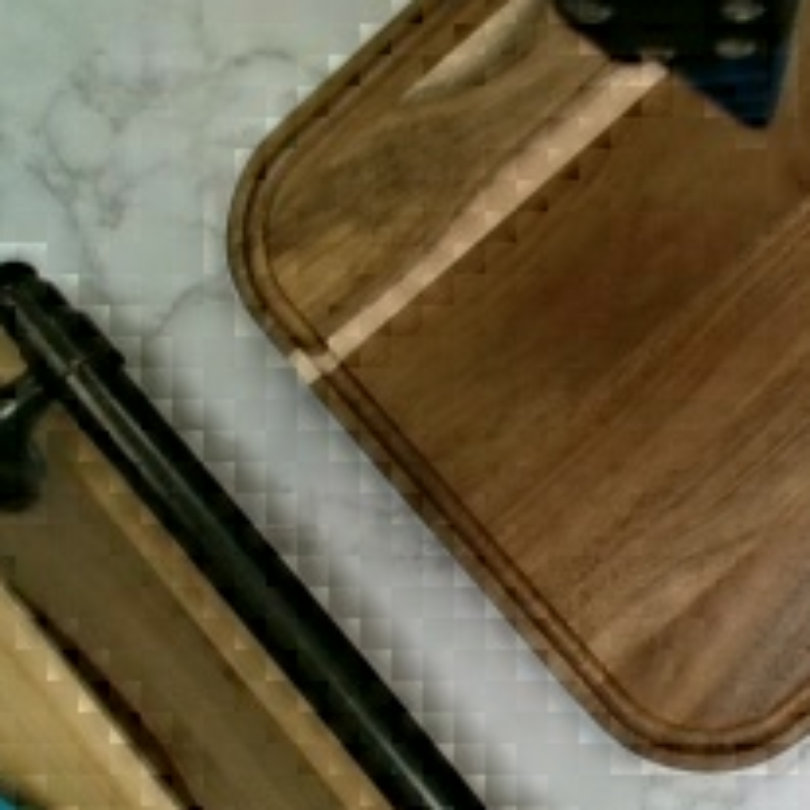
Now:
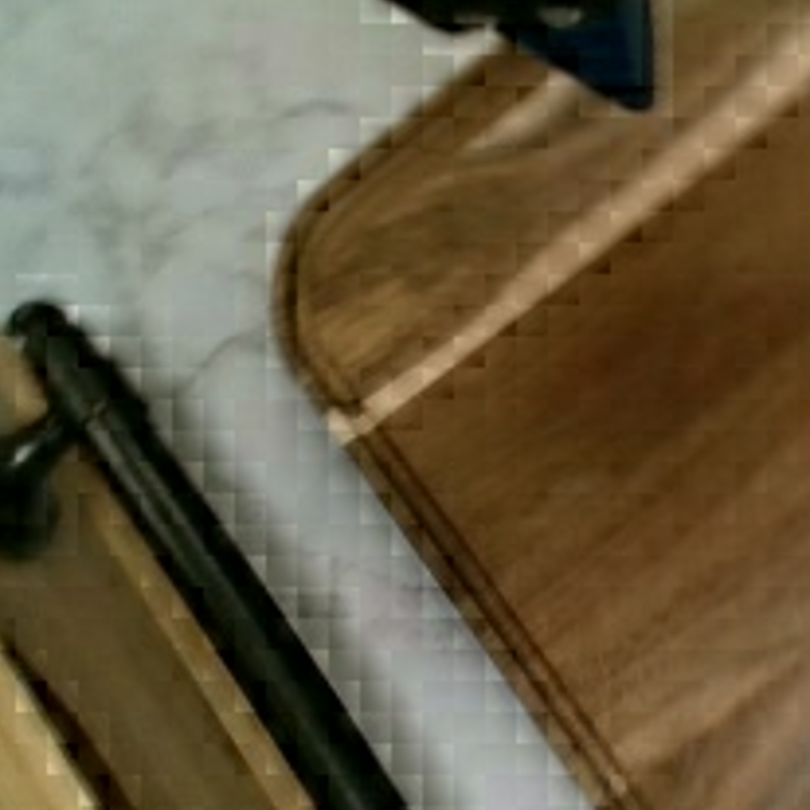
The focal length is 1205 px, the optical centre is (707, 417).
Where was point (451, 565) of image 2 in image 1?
[424, 493]
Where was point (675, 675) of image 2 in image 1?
[638, 575]
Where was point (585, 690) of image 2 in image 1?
[556, 594]
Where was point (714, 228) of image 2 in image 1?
[648, 155]
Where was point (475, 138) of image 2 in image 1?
[420, 77]
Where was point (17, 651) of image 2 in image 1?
[19, 588]
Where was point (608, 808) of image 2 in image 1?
[588, 696]
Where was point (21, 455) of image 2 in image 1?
[6, 411]
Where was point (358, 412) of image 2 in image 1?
[321, 352]
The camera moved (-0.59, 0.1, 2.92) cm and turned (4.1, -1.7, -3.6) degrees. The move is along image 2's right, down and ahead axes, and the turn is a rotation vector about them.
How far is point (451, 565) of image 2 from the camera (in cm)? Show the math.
In image 1: (424, 493)
Lens distortion: small
Corrected for the turn = (424, 493) rotated by (-4.1, 1.7, 3.6) degrees = (453, 562)
Disparity in y = 562 - 565 = -3 px, too small to triangulate
Estimated depth ~ 43.1 cm
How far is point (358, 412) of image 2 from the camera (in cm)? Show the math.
In image 1: (321, 352)
Lens distortion: small
Corrected for the turn = (321, 352) rotated by (-4.1, 1.7, 3.6) degrees = (363, 416)
Disparity in x = 363 - 358 = 5 px, too small to triangulate
Estimated depth ~ 44.6 cm
